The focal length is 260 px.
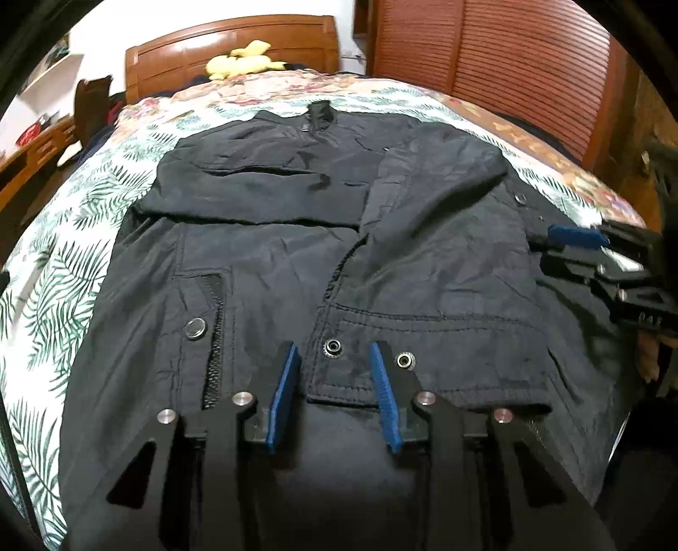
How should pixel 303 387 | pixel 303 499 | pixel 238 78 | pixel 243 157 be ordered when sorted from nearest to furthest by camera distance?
pixel 303 499 → pixel 303 387 → pixel 243 157 → pixel 238 78

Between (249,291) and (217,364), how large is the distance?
0.171ft

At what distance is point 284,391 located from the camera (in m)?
0.085

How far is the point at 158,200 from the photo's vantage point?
0.210 m

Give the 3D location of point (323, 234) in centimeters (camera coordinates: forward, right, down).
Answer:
(19.4, -1.0, -3.6)

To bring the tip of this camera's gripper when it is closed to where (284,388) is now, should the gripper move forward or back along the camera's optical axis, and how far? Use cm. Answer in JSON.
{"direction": "back", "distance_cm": 4.5}

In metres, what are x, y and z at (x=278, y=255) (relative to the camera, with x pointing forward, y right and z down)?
(0.176, -0.040, -0.018)

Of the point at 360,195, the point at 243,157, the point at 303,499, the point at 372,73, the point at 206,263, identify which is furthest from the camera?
the point at 372,73

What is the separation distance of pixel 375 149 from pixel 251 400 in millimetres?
357

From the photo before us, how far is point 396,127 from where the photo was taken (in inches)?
16.09

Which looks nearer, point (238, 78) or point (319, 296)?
point (319, 296)

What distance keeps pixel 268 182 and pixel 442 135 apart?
0.793 feet

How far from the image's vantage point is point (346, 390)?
107mm

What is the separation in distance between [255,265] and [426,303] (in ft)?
0.365

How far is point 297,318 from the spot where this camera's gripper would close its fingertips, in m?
0.026

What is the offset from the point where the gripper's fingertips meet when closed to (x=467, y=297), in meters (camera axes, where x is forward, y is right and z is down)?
(0.003, 0.074, -0.026)

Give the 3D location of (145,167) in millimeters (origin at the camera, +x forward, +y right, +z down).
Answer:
(332, -336, -200)

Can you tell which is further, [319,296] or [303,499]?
[319,296]

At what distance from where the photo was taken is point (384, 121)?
428 mm

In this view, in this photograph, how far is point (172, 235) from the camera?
19.2 centimetres

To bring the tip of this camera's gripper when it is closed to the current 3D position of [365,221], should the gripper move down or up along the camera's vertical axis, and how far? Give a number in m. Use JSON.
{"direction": "up", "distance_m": 0.079}

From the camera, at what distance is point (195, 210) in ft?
0.683

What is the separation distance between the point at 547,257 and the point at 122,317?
29.4 centimetres

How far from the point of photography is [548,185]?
1.110ft

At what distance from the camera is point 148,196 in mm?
213

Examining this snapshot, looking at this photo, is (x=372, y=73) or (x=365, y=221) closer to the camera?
(x=365, y=221)

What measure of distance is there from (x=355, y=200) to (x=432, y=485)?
0.728ft
